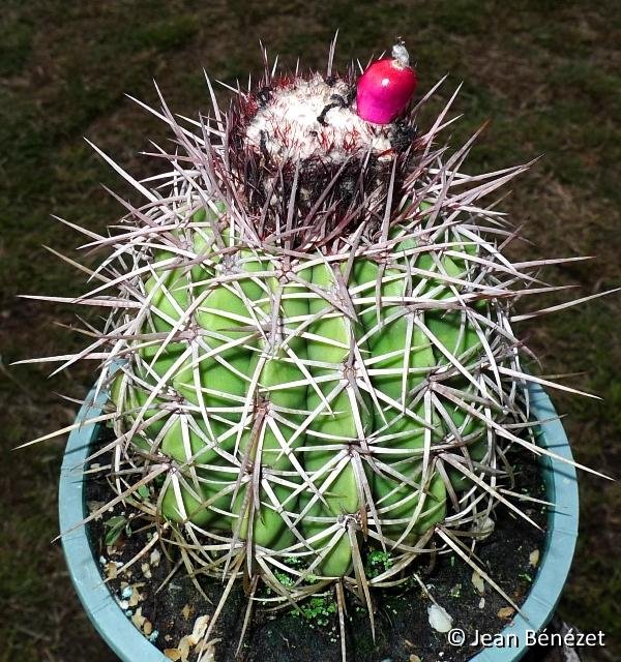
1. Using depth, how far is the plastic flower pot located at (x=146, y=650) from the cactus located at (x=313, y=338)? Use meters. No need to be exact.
~0.14 meters
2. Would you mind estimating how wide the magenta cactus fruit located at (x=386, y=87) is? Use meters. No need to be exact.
It measures about 0.02 meters.
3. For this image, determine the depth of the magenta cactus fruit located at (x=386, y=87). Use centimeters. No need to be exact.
Close to 37 centimeters.
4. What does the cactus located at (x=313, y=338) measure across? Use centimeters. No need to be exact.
That'd be about 15 centimeters.
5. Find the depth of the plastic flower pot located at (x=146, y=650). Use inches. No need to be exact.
Depth: 17 inches.
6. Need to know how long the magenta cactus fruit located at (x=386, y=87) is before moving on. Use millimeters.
That's around 26 millimeters.
